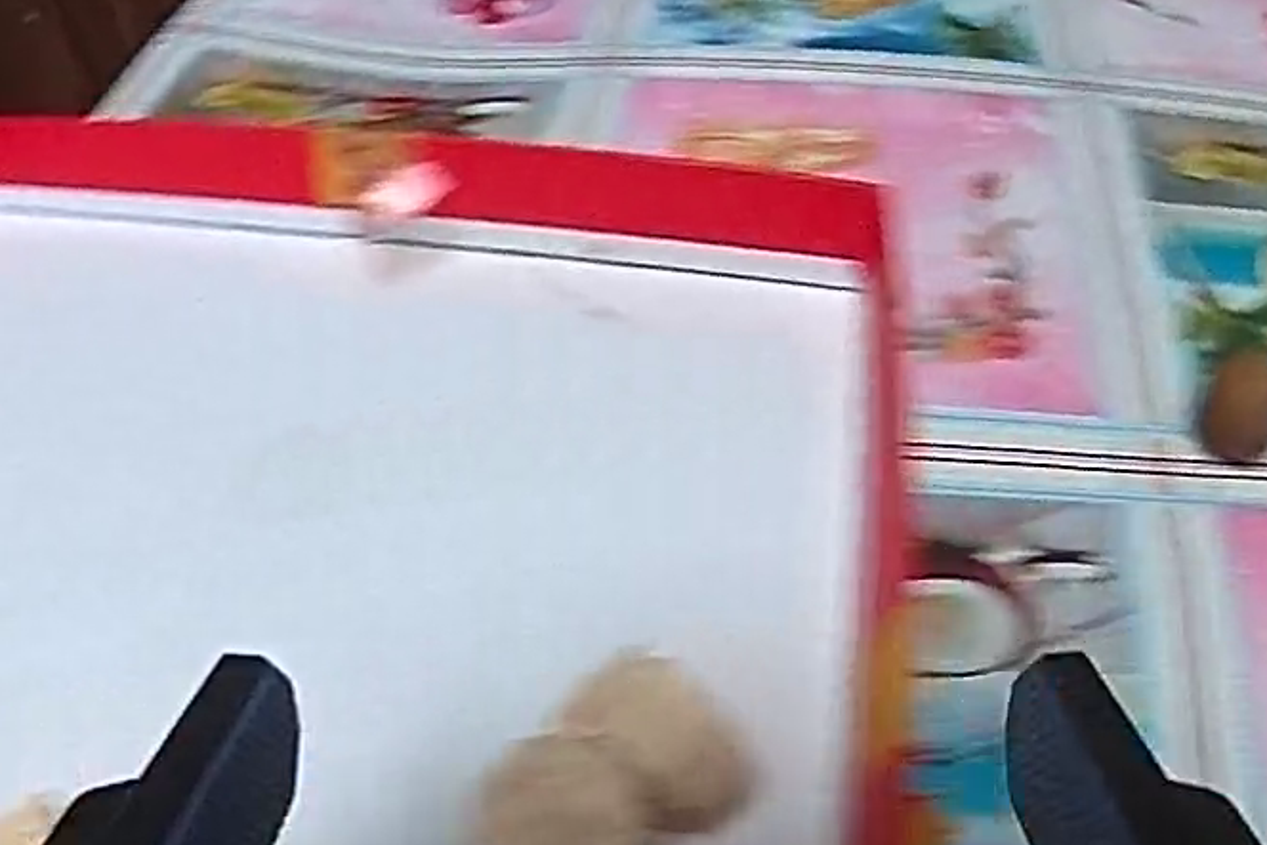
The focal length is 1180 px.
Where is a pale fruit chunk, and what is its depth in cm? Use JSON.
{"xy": [642, 702], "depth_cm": 16.4}
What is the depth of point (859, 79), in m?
0.334
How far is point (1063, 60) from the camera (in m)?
0.341
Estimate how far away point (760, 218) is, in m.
0.259
